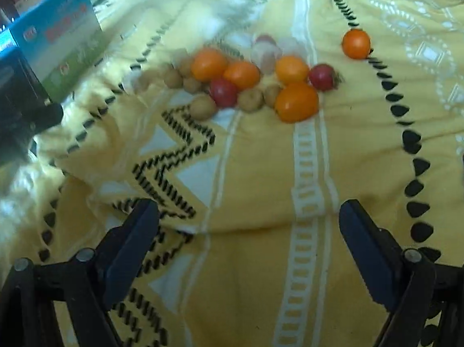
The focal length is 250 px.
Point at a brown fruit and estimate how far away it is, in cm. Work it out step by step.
Pixel: (249, 100)
Opposite edges: (237, 103), (263, 97)
Apparent size = sqrt((263 - 237)^2 + (103 - 97)^2) = 27 px
Real size: about 2.5 cm
Distance from the camera = focal length * real size / apparent size = 250 * 2.5 / 27 = 23.1 cm
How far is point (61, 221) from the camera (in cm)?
17.0
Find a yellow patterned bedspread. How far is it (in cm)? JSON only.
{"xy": [256, 309], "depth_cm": 12.0}
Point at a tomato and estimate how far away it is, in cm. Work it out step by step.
Pixel: (297, 102)
Opposite edges: (276, 112), (316, 92)
Apparent size = sqrt((316 - 276)^2 + (112 - 92)^2) = 45 px
Real size: about 4.0 cm
Distance from the camera = focal length * real size / apparent size = 250 * 4.0 / 45 = 22.2 cm
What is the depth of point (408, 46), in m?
0.262
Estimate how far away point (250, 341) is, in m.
0.106
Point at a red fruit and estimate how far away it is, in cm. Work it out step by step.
Pixel: (223, 91)
Opposite edges: (223, 78), (223, 108)
Apparent size = 108 - 78 = 30 px
Real size: about 3.0 cm
Distance from the camera = focal length * real size / apparent size = 250 * 3.0 / 30 = 25.0 cm
